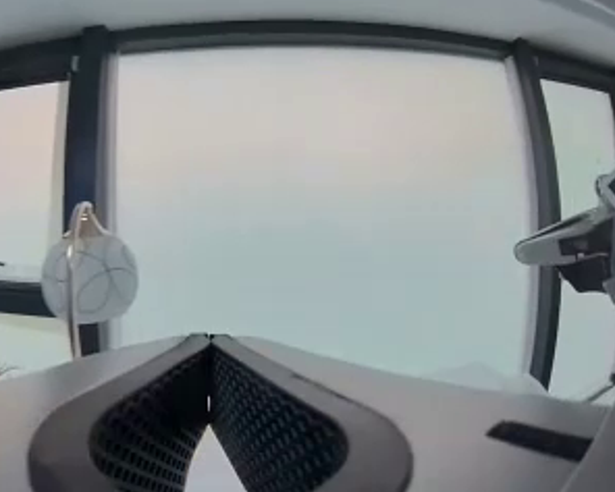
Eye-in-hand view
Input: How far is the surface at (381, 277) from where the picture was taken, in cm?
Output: That's 109 cm.
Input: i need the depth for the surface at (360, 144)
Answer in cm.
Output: 104 cm or so.
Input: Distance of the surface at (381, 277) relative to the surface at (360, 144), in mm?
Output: Estimated: 441 mm.
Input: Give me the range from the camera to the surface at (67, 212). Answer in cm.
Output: The depth is 72 cm.
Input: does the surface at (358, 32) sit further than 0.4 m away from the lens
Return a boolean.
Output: true
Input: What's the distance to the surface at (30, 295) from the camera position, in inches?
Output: 29 in, roughly.
